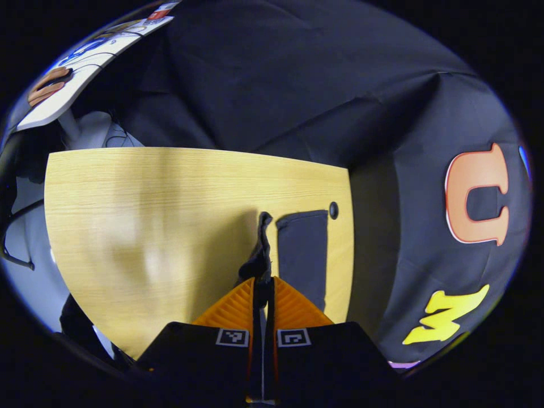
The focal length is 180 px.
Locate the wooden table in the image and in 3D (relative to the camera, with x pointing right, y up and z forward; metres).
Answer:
[145, 226], at (-0.171, -0.034, 0.201)

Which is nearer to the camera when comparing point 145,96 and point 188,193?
point 188,193

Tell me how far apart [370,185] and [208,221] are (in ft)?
1.665

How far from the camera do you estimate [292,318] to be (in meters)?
0.080

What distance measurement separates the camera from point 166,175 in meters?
0.223

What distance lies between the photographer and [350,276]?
593 mm

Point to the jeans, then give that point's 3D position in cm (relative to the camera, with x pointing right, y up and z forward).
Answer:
[301, 255], at (7.0, -13.6, 40.1)

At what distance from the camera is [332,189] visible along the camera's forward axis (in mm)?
511

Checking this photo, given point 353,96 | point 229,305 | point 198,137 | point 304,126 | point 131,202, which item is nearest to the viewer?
point 229,305

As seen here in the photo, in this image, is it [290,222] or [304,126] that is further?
[304,126]

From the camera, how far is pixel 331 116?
0.564 metres

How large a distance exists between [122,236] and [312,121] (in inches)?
26.93

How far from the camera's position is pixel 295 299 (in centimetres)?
10.1

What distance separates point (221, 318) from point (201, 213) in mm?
206

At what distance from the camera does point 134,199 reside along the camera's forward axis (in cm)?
19.1

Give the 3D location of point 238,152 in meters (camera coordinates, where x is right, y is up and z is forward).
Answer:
(-0.060, 0.104, 0.309)

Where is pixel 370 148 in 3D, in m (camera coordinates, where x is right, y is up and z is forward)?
(0.327, 0.209, 0.512)

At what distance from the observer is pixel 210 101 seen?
573mm

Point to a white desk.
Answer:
(76, 68)

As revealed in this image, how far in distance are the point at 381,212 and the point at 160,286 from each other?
605 mm
